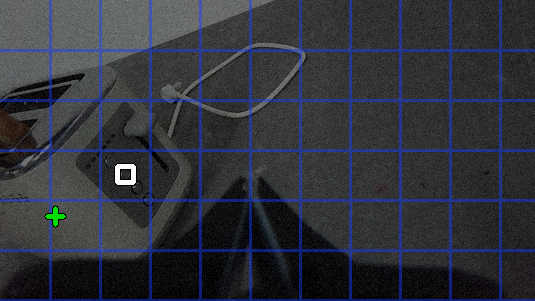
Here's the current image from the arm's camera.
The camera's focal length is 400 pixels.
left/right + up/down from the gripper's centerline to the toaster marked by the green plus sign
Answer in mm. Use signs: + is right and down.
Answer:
-183, 153
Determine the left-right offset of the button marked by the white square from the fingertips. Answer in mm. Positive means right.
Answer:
-129
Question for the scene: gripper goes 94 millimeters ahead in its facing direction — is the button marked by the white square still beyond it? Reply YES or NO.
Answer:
YES
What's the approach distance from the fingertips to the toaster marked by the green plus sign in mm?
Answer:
191
